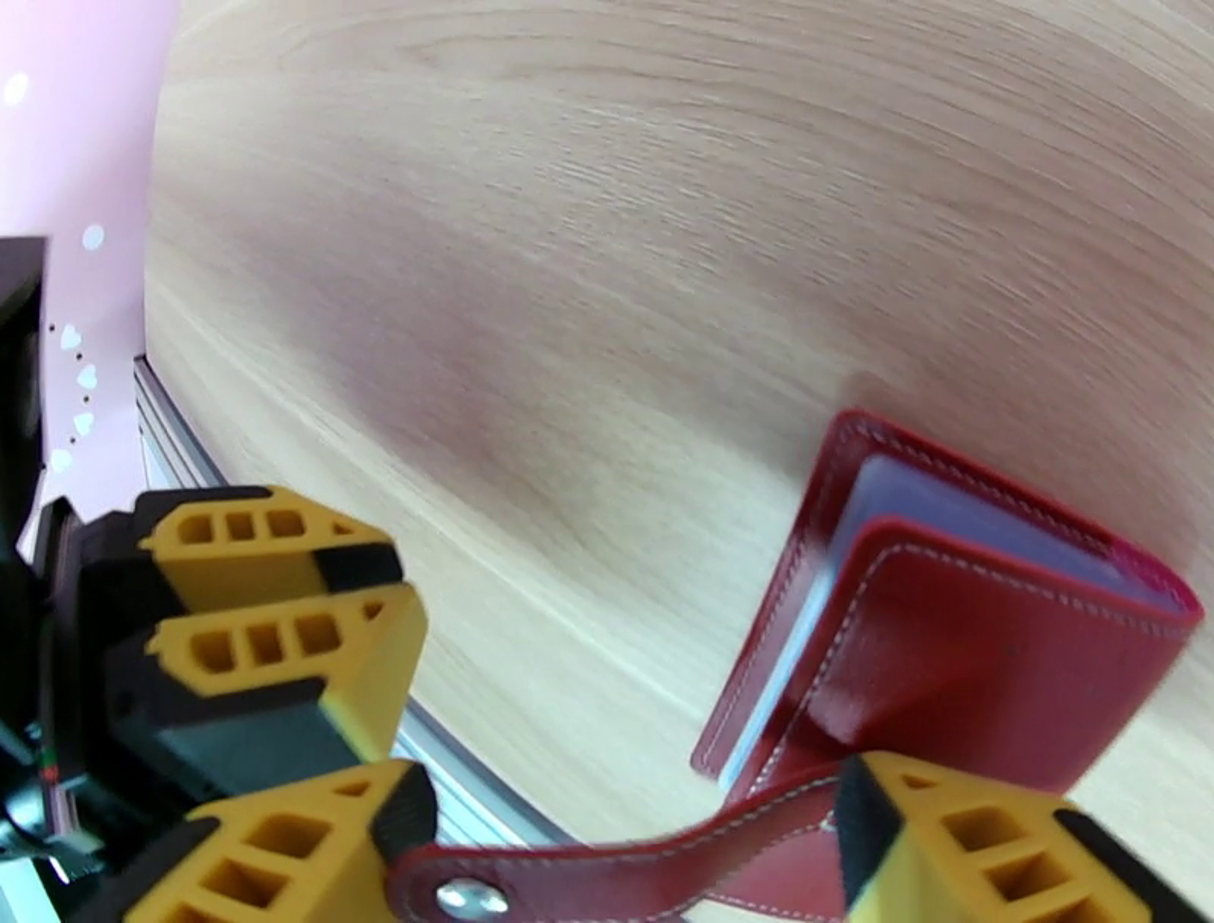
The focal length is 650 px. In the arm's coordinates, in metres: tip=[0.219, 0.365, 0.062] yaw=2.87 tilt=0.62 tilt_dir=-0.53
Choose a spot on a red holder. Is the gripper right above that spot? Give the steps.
Red holder: at (958, 655)
Where the gripper would land: (642, 794)
Gap right in the image ≈ 0.038 m
Gap up in the image ≈ 0.022 m
Image right, in the arm's axes = (cos(yaw), sin(yaw)) = (cos(2.87), sin(2.87)) = (-0.963, 0.268)
Image up, in the arm's axes = (-sin(yaw), cos(yaw)) = (-0.268, -0.963)
Move = gap right · image right + gap up · image up = 0.038 · (-0.963, 0.268) + 0.022 · (-0.268, -0.963) = (-0.042, -0.011) m
Goal = tip + move = (0.219, 0.365) + (-0.042, -0.011) = (0.177, 0.354) m
Length of the move = √((-0.042)² + (-0.011)²) = 0.043 m
Lined up (within 0.02 m)? 0.043 ≥ 0.02, so no
